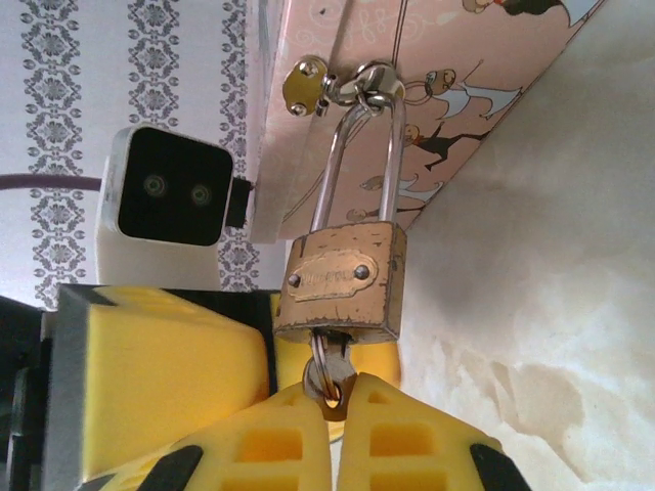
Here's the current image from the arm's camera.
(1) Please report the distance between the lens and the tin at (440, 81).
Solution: Depth: 12.6 centimeters.
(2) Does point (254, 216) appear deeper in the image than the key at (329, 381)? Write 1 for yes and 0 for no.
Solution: 1
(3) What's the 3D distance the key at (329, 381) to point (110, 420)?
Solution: approx 4.3 centimeters
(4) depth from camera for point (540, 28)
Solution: 11.3 centimeters from the camera.
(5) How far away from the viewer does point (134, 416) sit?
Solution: Estimated at 7.6 centimeters.
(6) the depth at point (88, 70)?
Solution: 57.9 centimeters or so.
